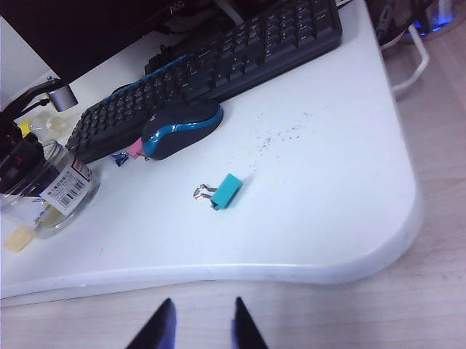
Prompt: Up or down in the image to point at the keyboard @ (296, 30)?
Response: Up

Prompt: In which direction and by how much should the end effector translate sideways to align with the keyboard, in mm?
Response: Right: 65 millimetres

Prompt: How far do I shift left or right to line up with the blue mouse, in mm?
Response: Left: 55 millimetres

